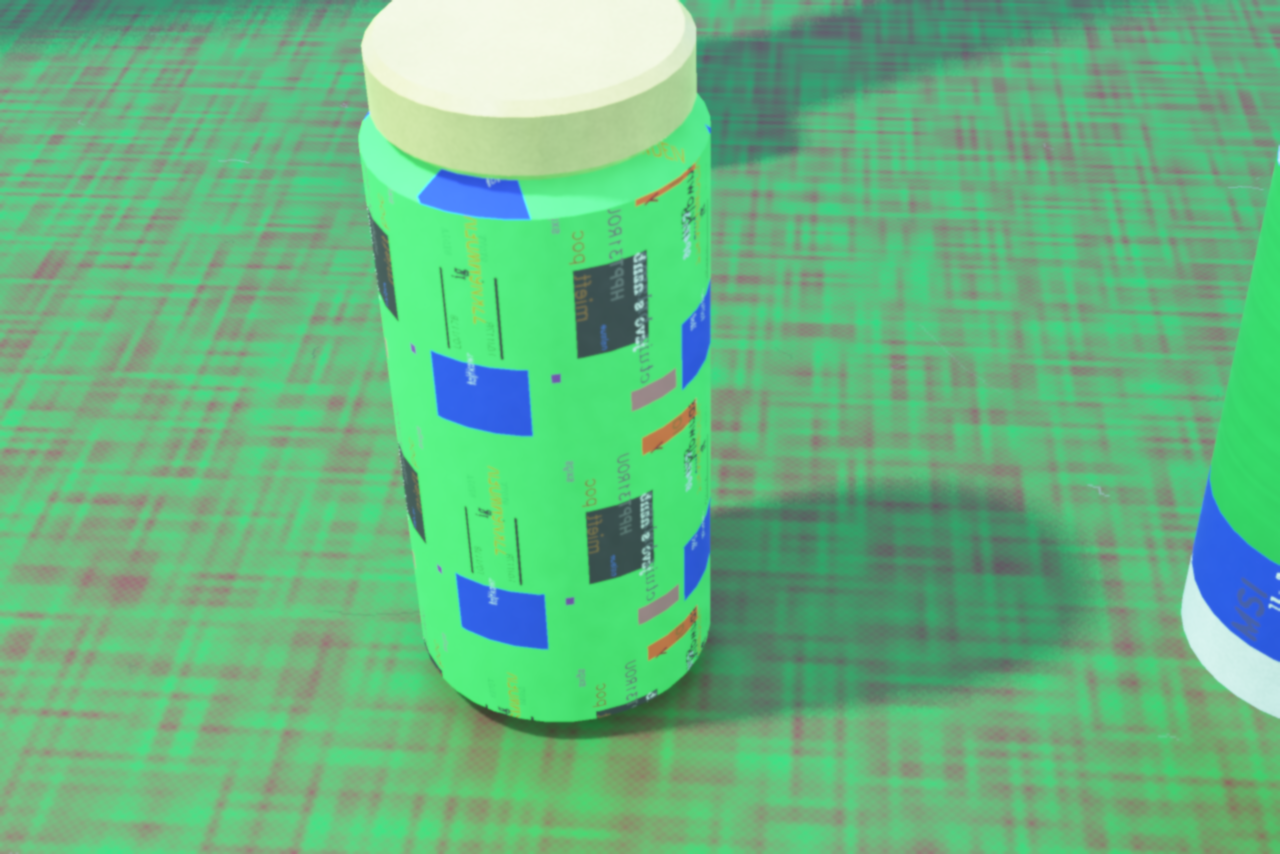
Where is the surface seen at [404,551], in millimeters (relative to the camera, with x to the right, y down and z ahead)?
(-56, 29, 442)

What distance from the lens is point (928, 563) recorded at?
1.426 feet

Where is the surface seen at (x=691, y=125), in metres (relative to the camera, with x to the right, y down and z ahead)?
(0.009, -0.054, 0.333)

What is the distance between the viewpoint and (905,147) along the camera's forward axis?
0.586 m

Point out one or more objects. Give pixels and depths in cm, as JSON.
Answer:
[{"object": "jar", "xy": [547, 339], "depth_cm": 33.0}]

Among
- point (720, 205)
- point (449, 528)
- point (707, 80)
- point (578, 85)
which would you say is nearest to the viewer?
point (578, 85)

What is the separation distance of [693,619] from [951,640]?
0.202 feet

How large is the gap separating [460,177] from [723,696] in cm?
14.1

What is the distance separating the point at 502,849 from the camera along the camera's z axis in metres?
0.372

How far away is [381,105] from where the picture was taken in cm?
32.0

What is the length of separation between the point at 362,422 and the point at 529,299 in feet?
0.548

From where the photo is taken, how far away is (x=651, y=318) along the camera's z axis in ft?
1.103

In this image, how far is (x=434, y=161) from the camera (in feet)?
1.036

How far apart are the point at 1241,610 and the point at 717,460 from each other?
13.5 cm

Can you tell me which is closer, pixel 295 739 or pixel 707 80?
pixel 295 739

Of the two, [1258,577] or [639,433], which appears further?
[1258,577]

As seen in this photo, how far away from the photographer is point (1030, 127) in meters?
0.595

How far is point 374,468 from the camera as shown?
0.467 m
